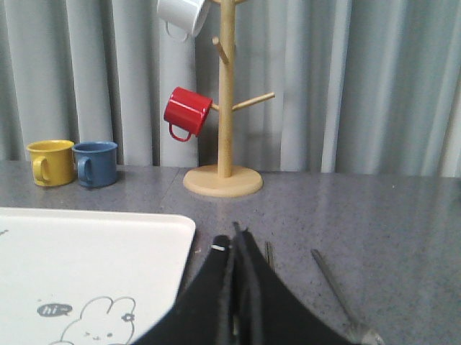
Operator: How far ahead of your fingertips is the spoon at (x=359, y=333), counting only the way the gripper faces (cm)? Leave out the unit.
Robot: 14.4
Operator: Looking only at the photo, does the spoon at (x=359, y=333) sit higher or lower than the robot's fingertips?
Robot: lower
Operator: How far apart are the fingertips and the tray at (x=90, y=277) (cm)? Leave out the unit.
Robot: 31.4
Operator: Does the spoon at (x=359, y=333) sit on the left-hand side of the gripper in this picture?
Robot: no
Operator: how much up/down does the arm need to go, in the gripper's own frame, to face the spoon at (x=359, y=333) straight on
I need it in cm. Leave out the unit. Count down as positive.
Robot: +17.8
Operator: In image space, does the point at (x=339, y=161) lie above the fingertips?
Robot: yes
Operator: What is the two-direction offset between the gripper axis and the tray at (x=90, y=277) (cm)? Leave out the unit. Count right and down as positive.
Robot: -15.1, +17.4
